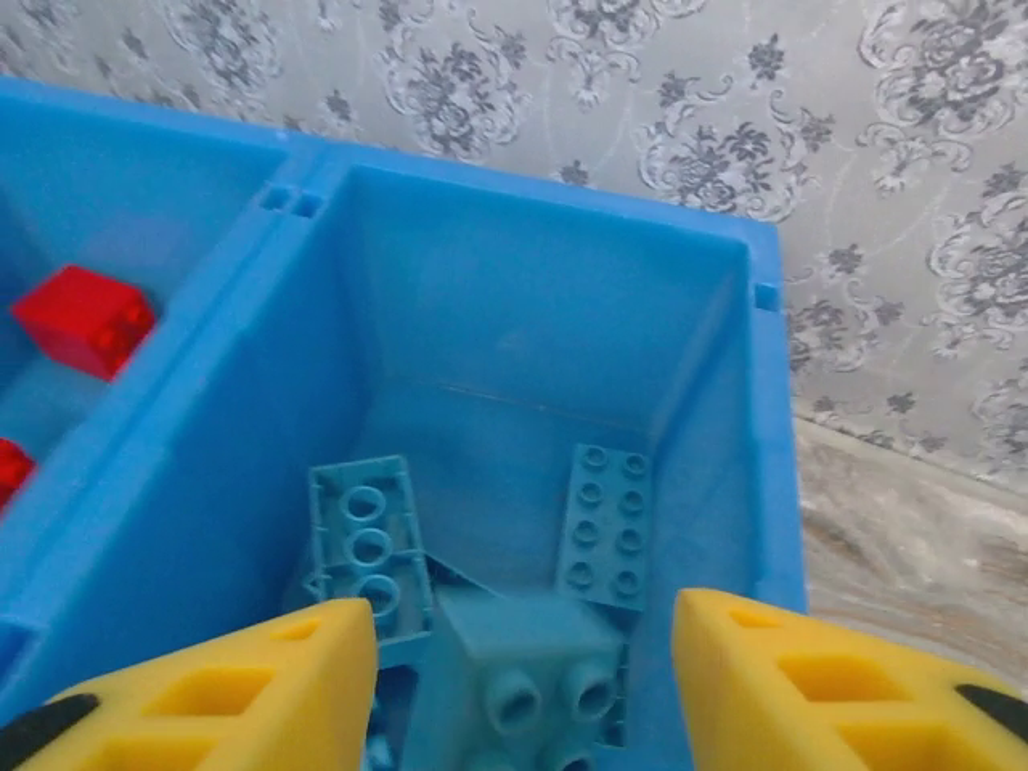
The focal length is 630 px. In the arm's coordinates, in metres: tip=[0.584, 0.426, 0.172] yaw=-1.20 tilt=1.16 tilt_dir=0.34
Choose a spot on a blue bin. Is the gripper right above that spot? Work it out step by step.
Blue bin: at (473, 322)
Going straight down, the gripper lands at: (511, 681)
Offset right in the picture: about -0.012 m
Offset up in the picture: about 0.145 m
Picture right, in the arm's axes = (cos(yaw), sin(yaw)) = (cos(-1.20), sin(-1.20)) = (0.362, -0.932)
Picture up, in the arm's axes = (-sin(yaw), cos(yaw)) = (0.932, 0.362)
Move = offset right * picture right + offset up * picture up = -0.012 * (0.362, -0.932) + 0.145 * (0.932, 0.362) = (0.131, 0.064) m
Target = tip + move = (0.584, 0.426) + (0.131, 0.064) = (0.715, 0.490) m
Length of the move = sqrt(0.131^2 + 0.064^2) = 0.146 m
Lined up (within 0.02 m)? 0.146 >= 0.02, so no
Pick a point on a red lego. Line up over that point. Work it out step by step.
Red lego: at (87, 320)
Going straight down, the gripper lands at: (511, 681)
Offset right in the picture: about -0.171 m
Offset up in the picture: about 0.156 m
Picture right, in the arm's axes = (cos(yaw), sin(yaw)) = (cos(-1.20), sin(-1.20)) = (0.362, -0.932)
Picture up, in the arm's axes = (-sin(yaw), cos(yaw)) = (0.932, 0.362)
Move = offset right * picture right + offset up * picture up = -0.171 * (0.362, -0.932) + 0.156 * (0.932, 0.362) = (0.083, 0.216) m
Target = tip + move = (0.584, 0.426) + (0.083, 0.216) = (0.667, 0.642) m
Length of the move = sqrt(0.083^2 + 0.216^2) = 0.231 m
Lined up to begin with (within 0.02 m)? 0.231 >= 0.02, so no
